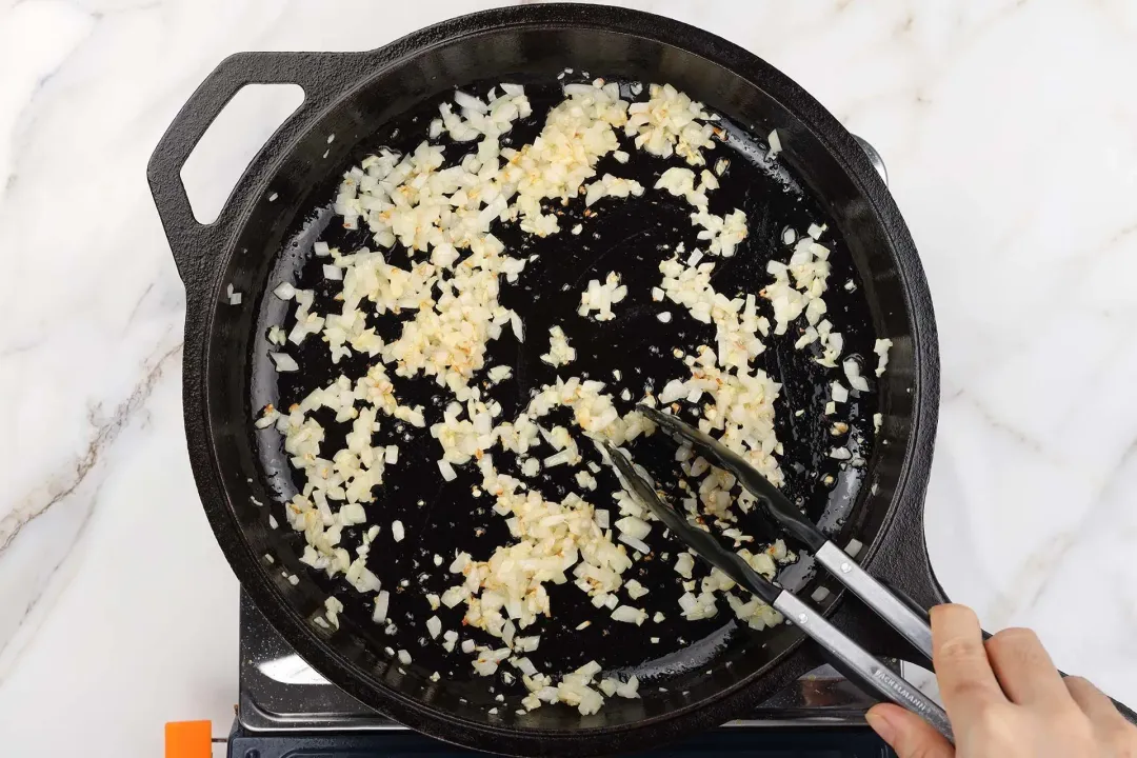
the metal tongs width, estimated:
3.2 centimeters
